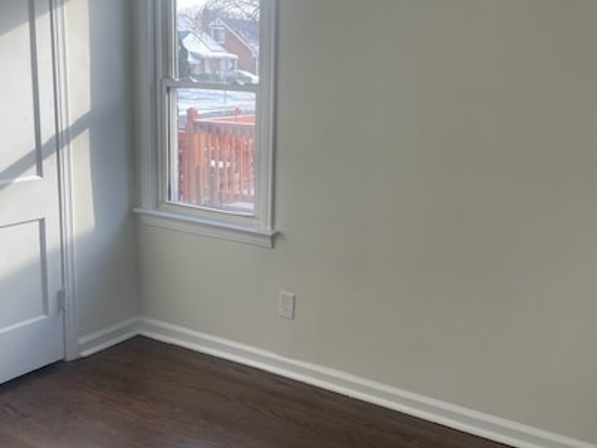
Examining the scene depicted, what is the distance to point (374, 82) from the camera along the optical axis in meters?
2.77

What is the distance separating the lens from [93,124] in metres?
3.34

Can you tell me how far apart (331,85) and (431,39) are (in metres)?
0.48

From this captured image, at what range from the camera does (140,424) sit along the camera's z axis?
282cm

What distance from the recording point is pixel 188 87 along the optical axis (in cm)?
338

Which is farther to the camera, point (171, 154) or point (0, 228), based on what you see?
point (171, 154)

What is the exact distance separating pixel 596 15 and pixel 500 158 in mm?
596

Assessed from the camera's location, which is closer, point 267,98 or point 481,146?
point 481,146

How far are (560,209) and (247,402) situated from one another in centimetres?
156

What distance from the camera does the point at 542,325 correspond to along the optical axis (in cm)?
256

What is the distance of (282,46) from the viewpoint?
9.78ft

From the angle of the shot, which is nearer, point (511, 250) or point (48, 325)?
point (511, 250)

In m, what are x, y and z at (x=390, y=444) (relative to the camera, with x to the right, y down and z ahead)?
(0.37, 0.88, 2.69)

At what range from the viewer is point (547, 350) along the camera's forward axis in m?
2.56

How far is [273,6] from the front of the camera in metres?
2.96

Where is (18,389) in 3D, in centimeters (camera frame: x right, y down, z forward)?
(-126, 74, 309)

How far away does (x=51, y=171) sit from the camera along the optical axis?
3.17 meters

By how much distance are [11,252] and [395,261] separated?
1713mm

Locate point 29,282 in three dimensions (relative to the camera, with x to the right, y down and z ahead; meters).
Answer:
(-1.25, 0.27, 3.17)

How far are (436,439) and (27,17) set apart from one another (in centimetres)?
250

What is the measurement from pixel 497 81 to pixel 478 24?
227 millimetres
